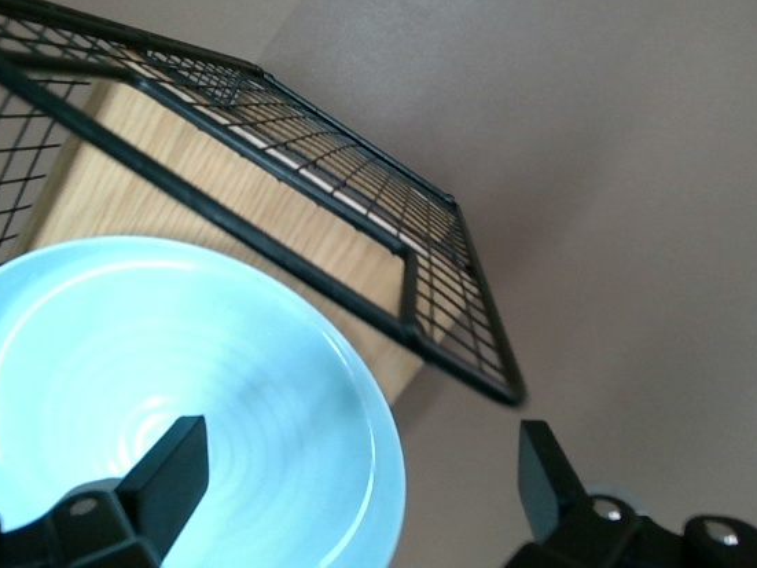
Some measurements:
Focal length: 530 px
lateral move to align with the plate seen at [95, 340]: left 10.1 cm
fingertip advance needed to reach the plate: 3.2 cm
